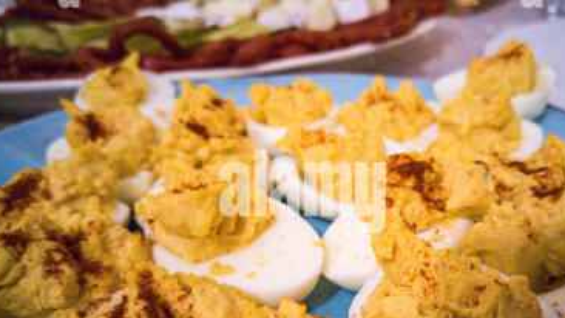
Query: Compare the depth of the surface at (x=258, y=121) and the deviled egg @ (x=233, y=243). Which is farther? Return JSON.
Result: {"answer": "surface at (x=258, y=121)"}
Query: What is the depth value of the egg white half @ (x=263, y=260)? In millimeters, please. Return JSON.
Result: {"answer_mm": 152}
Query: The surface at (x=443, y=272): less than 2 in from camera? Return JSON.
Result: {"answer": false}
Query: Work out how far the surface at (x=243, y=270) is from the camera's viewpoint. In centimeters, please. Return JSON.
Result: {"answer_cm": 14.9}
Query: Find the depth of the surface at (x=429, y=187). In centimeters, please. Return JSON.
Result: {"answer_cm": 16.0}
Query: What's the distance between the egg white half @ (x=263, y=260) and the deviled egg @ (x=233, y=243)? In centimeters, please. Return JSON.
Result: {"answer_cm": 1.0}
